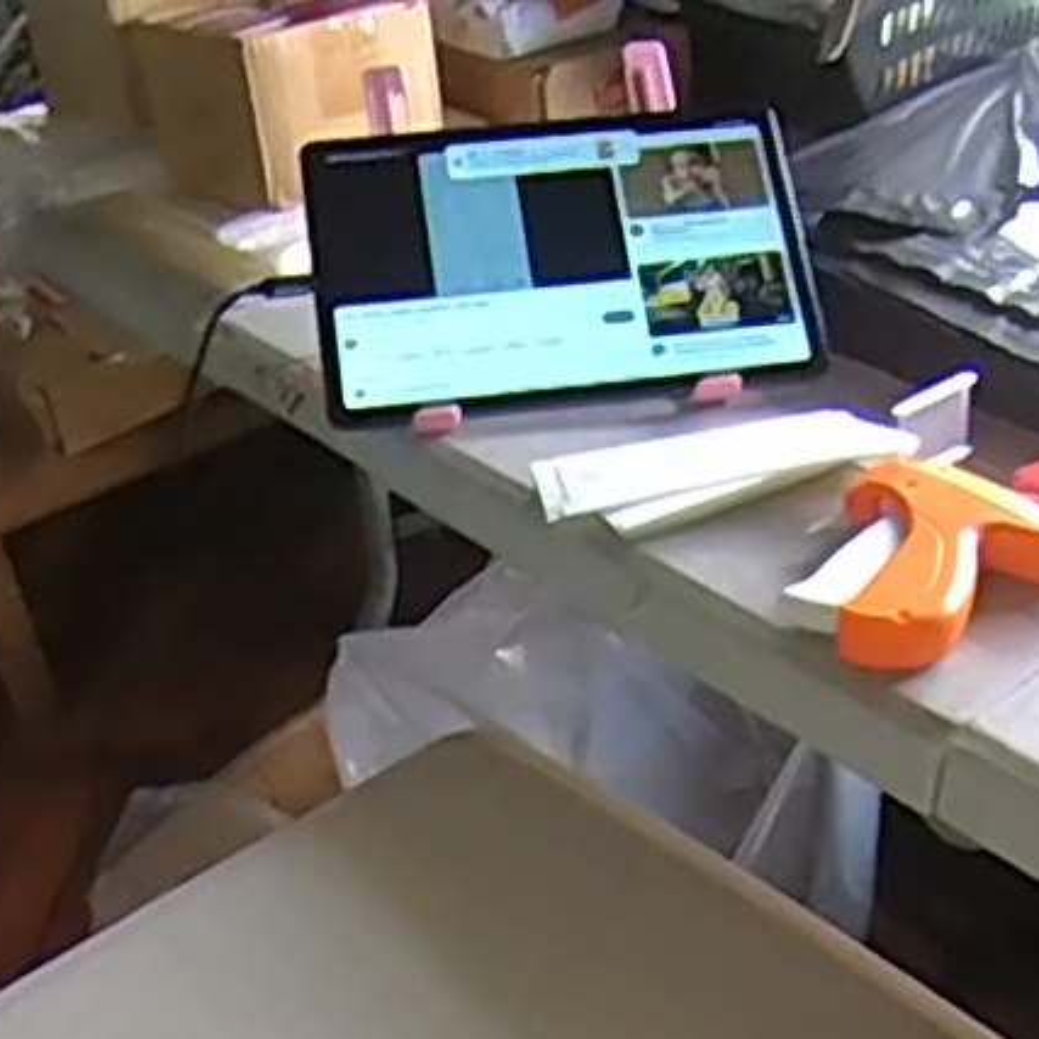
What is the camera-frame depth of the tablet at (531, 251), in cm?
78.0
